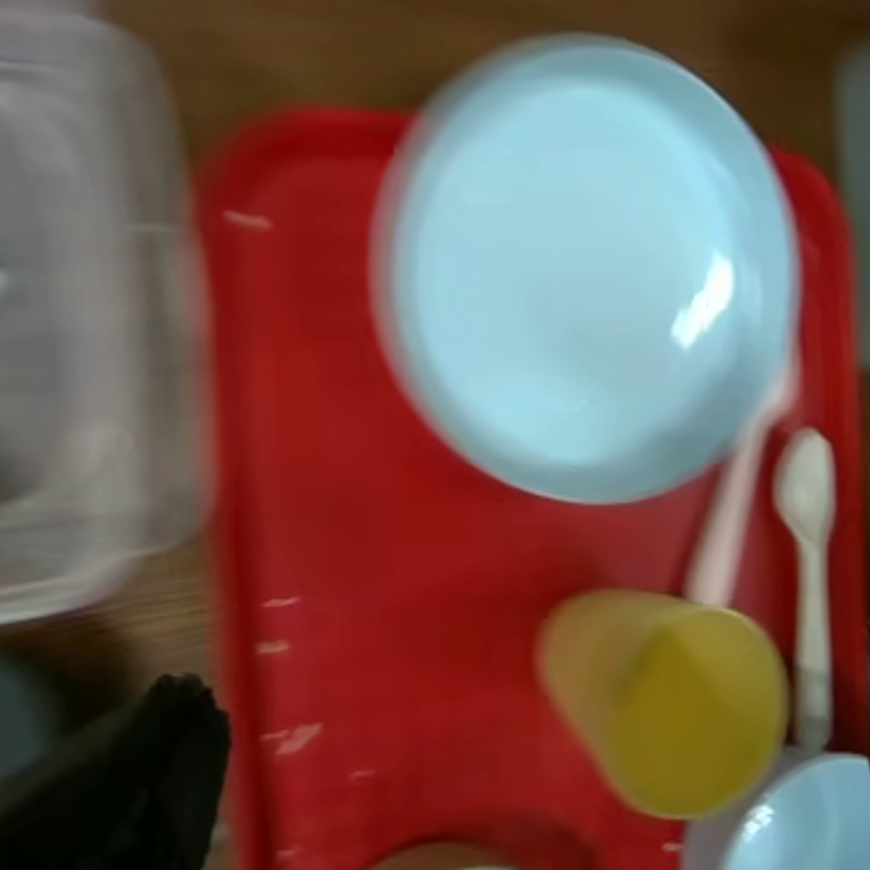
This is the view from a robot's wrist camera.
the spoon at (803, 479) horizontal side vs hand:
Right
the spoon at (803, 479) forward distance from tips along the gripper's axis:
26.5 centimeters
